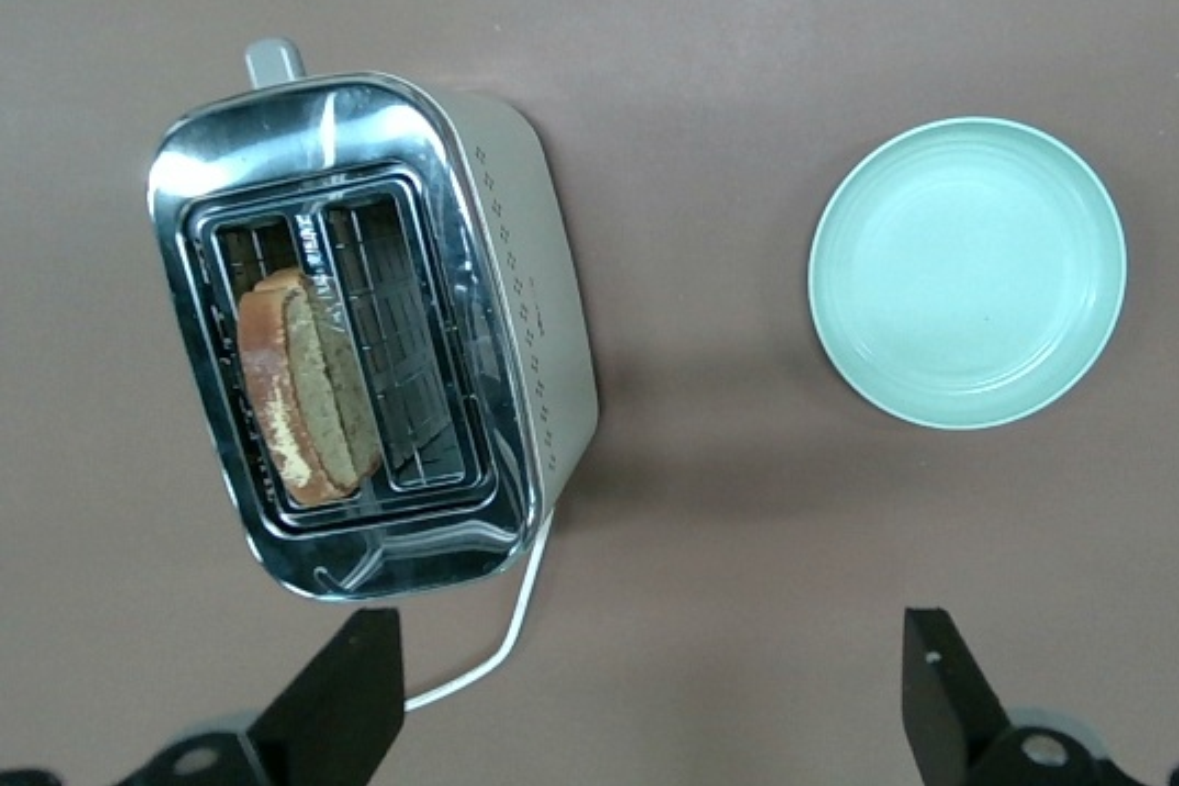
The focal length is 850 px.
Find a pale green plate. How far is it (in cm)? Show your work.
Pixel: (969, 255)
Edge pixels: (809, 273), (1125, 273)
Span in pixels = 1125 - 809 = 316 px
Real span: about 19.8 cm
Depth = focal length * real span / span in pixels = 850 * 19.8 / 316 = 53.3 cm
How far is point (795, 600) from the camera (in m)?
0.600
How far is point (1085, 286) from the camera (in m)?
0.544
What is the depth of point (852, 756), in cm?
62.0
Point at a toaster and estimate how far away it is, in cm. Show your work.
Pixel: (407, 196)
Edge pixels: (320, 78), (450, 582)
Span in pixels = sqrt((450 - 320)^2 + (582 - 78)^2) = 520 px
Real span: about 24.2 cm
Depth = focal length * real span / span in pixels = 850 * 24.2 / 520 = 39.6 cm
